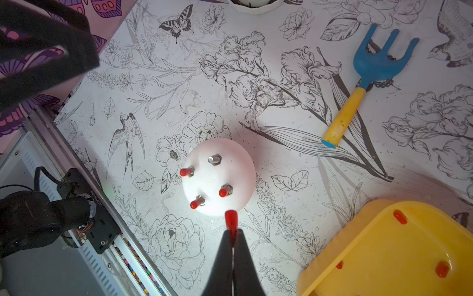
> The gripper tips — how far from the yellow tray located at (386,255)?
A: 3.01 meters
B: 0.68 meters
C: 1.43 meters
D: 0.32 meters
D
